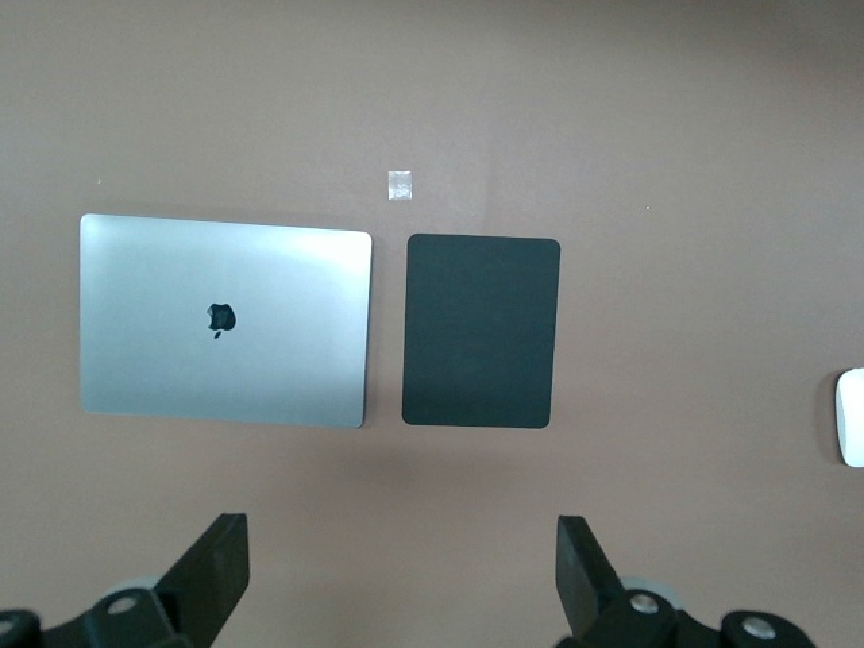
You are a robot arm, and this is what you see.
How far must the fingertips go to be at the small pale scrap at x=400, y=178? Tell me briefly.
The distance from the fingertips to the small pale scrap at x=400, y=178 is 442 mm.
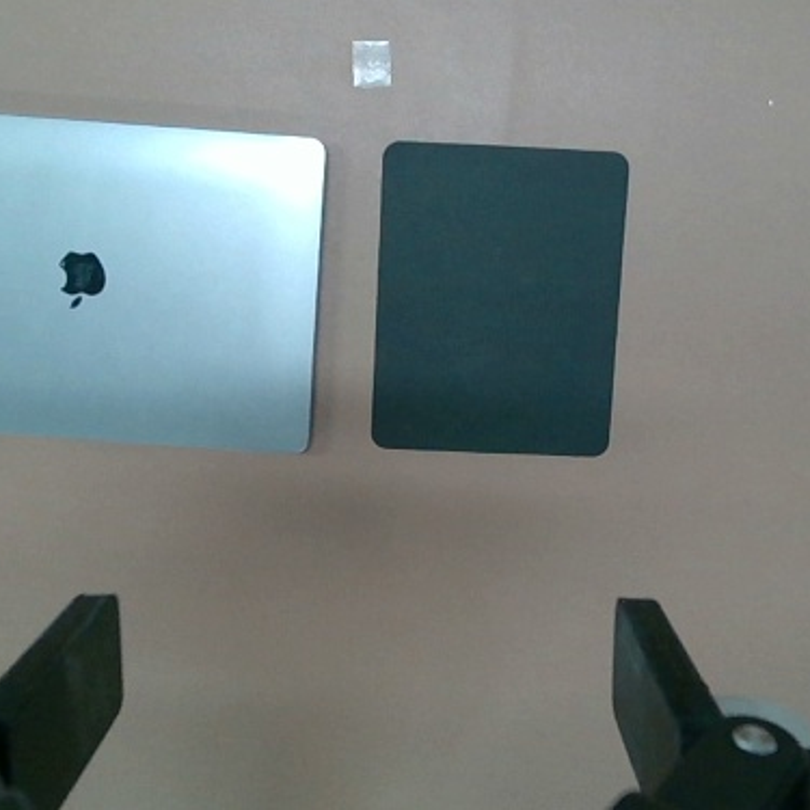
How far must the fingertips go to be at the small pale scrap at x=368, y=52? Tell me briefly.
The distance from the fingertips to the small pale scrap at x=368, y=52 is 441 mm.
